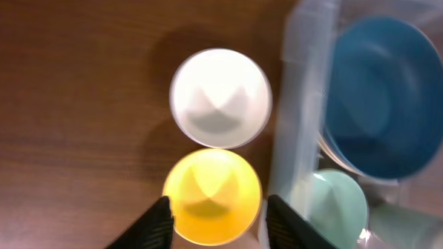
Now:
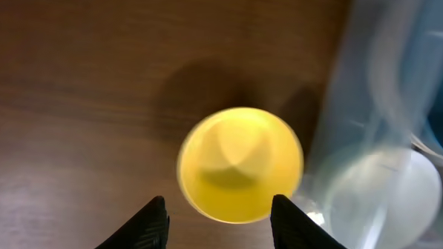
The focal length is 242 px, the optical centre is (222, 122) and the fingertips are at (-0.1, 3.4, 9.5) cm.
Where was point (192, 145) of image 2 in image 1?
[173, 182]
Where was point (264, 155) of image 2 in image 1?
[233, 187]
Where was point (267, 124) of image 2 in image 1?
[232, 162]
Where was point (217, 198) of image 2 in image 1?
[197, 226]
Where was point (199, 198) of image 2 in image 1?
[181, 226]
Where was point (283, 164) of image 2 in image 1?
[248, 192]
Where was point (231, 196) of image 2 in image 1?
[209, 224]
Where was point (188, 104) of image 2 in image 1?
[169, 150]
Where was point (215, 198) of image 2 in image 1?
[195, 227]
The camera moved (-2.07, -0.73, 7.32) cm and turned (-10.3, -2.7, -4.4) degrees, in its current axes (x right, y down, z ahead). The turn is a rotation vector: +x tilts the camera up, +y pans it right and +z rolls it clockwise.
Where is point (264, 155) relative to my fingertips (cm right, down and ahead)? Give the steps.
In image 1: (233, 187)
Lens distortion: small
With the camera's turn undone = (233, 187) rotated by (10.3, 2.7, 4.4) degrees = (241, 143)
Disparity in x = 241 − 264 = -23 px
Pixels from centre = 241 − 222 = 19 px
Depth = (focal length × move right − pixels from centre × move ahead) / disparity = (242 × (-2.07) − 19 × 7.32) / (-23) = (-500.94 − 139.08) / (-23) = -640.02 / (-23) = 27.8 cm
Right of the camera = (x − centre x) × depth / focal length = (264 − 222) × 27.8 / 242 = 4.8 cm
Down from the camera = (y − centre y) × depth / focal length = (155 − 122) × 27.8 / 242 = 3.8 cm
Offset = (right, down, depth) − fingertips = (4.8, 3.8, 27.8) − (-0.1, 3.4, 9.5) = (4.9, 0.4, 18.3) cm
Would the fingertips close on that exact spot? no
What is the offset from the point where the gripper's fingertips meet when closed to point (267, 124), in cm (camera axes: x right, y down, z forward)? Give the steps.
In image 1: (232, 162)
Lens distortion: small
With the camera's turn undone = (232, 162) rotated by (10.3, 2.7, 4.4) degrees = (242, 119)
Disparity in x = 242 − 267 = -25 px
Pixels from centre = 242 − 222 = 20 px
Depth = (focal length × move right − pixels from centre × move ahead) / disparity = (242 × (-2.07) − 20 × 7.32) / (-25) = (-500.94 − 146.4) / (-25) = -647.34 / (-25) = 25.9 cm
Right of the camera = (x − centre x) × depth / focal length = (267 − 222) × 25.9 / 242 = 4.8 cm
Down from the camera = (y − centre y) × depth / focal length = (124 − 122) × 25.9 / 242 = 0.2 cm
Offset = (right, down, depth) − fingertips = (4.8, 0.2, 25.9) − (-0.1, 3.4, 9.5) = (4.9, -3.2, 16.4) cm
Would the fingertips close on that exact spot? no
